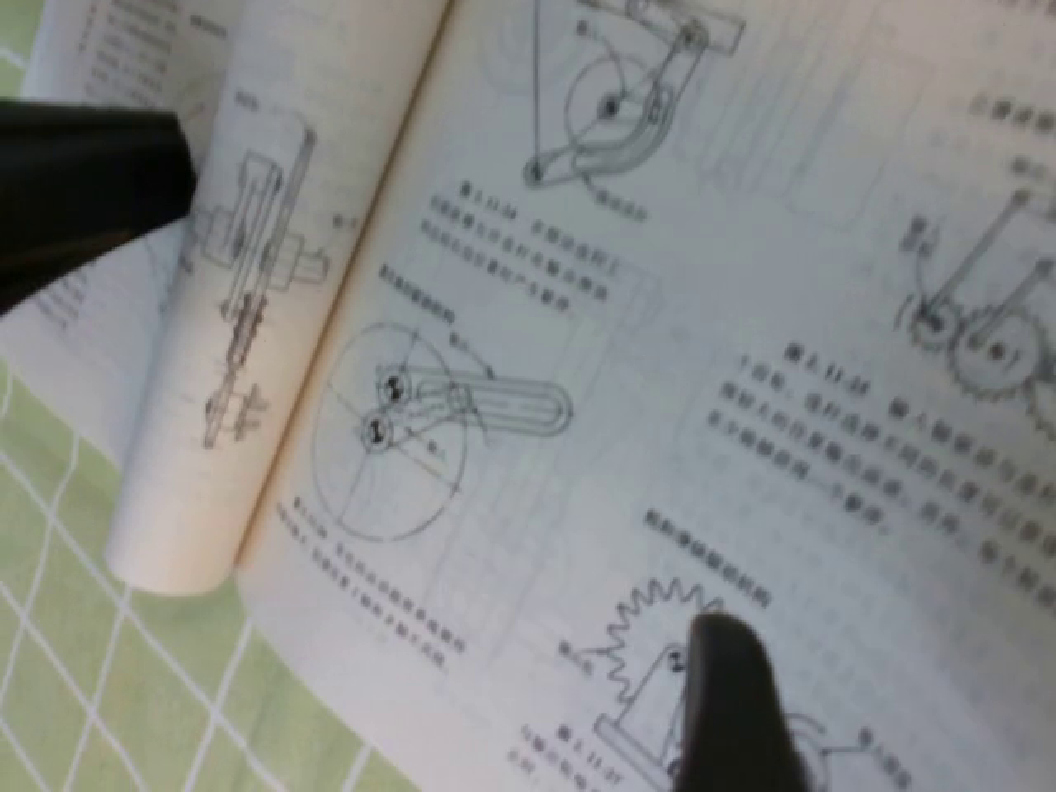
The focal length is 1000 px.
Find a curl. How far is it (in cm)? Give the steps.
Position in the image: (197, 429)
Edge pixels: (183, 252), (331, 310)
Size in the image = sqrt((331 - 183)**2 + (310 - 252)**2) = 159 px
Actual size ~ 3.0 cm
Depth = focal length * actual size / size in the image = 1000 * 3.0 / 159 = 18.9 cm
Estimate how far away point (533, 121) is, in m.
0.182
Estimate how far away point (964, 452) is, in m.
0.143
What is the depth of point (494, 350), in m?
0.184
